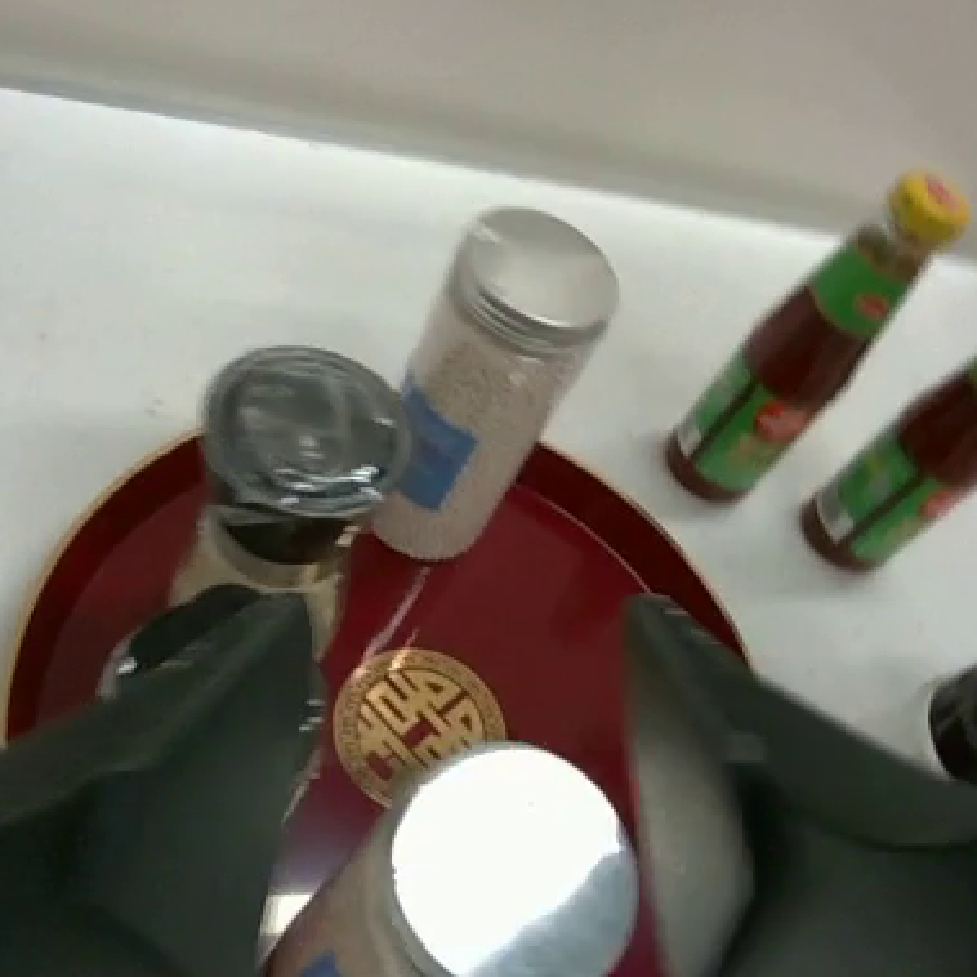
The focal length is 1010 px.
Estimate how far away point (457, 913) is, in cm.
21.0
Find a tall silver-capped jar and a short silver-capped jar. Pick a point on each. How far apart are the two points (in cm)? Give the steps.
Tall silver-capped jar: at (493, 367), depth ≈ 34.7 cm
Short silver-capped jar: at (467, 908), depth ≈ 21.1 cm
Difference across the image ≈ 13.3 cm
Depth difference = 34.7 - 21.1 = 13.6 cm
Straight-line distance = √(difference across the image² + depth difference²) = √(13.3² + 13.6²) = 19.0 cm
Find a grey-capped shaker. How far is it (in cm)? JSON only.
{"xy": [297, 454], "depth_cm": 28.4}
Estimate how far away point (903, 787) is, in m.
0.077
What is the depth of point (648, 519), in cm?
47.1
